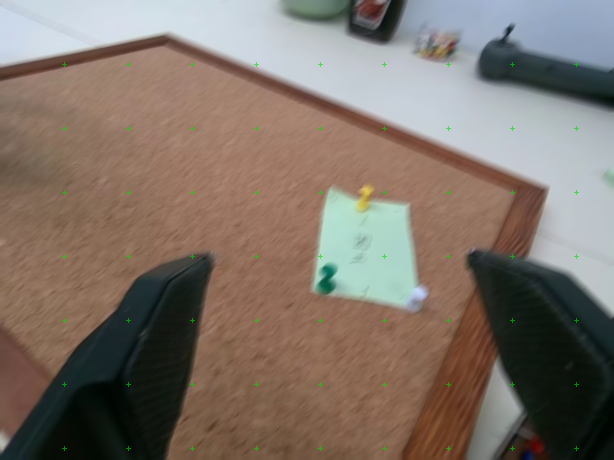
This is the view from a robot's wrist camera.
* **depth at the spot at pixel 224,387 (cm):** 14
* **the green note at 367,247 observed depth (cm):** 20
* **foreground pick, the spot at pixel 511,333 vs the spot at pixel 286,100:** spot at pixel 511,333
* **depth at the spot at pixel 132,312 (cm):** 7
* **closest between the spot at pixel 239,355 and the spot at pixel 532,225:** spot at pixel 239,355
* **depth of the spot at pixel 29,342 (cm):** 14
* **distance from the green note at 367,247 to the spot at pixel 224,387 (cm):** 10
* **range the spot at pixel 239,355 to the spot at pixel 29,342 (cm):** 8
